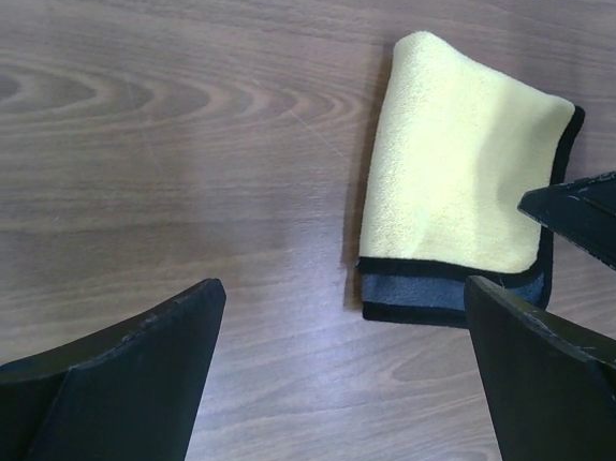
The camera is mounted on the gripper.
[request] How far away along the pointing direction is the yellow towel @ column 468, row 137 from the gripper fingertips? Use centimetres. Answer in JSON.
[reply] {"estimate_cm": 12.5}
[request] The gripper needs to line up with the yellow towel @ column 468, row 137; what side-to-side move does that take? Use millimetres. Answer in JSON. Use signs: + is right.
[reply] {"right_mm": 77}
